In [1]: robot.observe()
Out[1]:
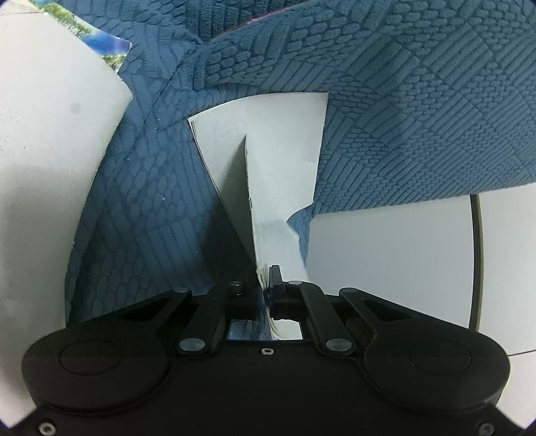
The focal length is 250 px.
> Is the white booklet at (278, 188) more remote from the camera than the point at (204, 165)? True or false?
true
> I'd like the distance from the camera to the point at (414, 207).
roughly 45.0 cm
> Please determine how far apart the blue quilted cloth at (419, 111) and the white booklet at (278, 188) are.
roughly 20.5 cm
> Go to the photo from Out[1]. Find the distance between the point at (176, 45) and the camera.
roughly 17.7 cm
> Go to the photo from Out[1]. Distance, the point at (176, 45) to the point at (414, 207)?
roughly 49.4 cm
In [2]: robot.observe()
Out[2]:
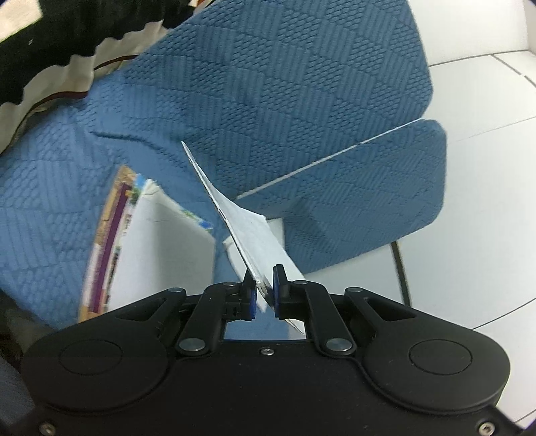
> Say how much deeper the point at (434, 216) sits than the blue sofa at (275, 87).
roughly 20.2 cm
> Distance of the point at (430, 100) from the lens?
roughly 39.6 cm
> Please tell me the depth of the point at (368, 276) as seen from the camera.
roughly 74.0 cm
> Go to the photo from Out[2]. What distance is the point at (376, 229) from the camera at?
roughly 63.8 cm
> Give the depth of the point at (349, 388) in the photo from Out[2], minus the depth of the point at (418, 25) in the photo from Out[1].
-8.8 cm
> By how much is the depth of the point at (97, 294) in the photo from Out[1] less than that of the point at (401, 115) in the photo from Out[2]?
29.8 cm
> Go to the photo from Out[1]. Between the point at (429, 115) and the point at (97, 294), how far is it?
roughly 35.3 cm
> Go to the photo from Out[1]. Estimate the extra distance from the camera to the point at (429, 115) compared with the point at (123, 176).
roughly 7.0 cm
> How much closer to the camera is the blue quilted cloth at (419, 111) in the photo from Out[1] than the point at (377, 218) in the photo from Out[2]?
38.4 cm
